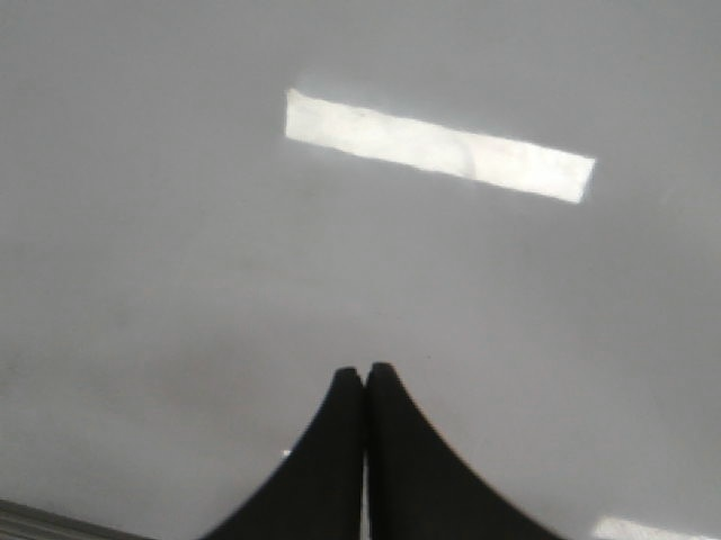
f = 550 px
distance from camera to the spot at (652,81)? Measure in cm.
22.4cm from the camera.
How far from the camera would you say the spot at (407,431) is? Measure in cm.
8.6cm from the camera.
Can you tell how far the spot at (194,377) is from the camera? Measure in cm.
That's 19.5cm.
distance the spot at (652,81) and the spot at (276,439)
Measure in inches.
It's about 7.9in.
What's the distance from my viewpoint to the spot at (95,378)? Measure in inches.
7.7in.
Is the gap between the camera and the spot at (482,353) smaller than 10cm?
no
